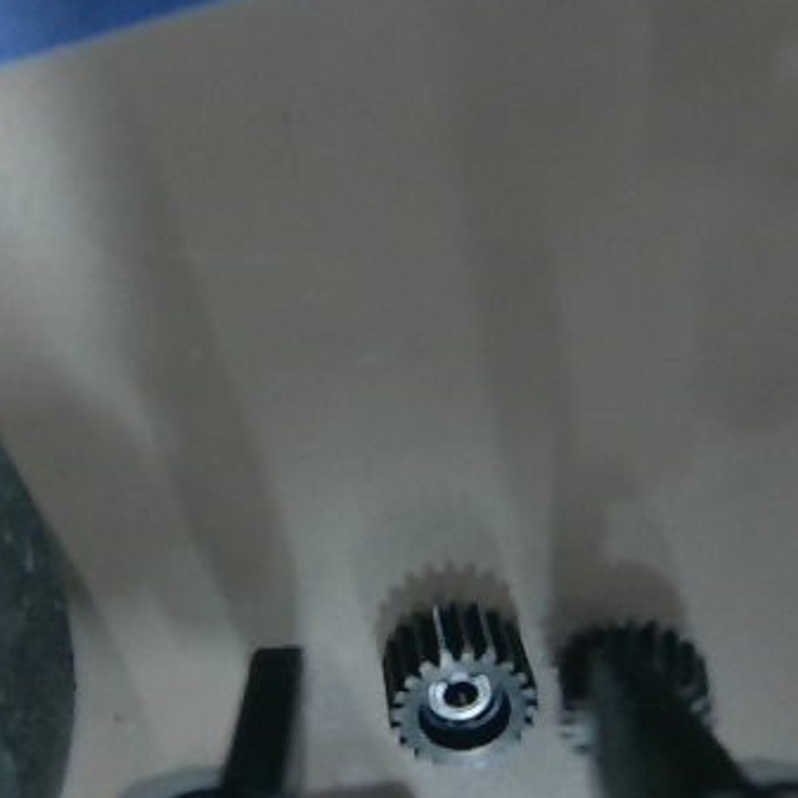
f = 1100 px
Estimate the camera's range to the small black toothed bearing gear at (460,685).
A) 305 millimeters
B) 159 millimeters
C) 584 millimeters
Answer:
B
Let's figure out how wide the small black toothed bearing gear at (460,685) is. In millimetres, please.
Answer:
21 millimeters
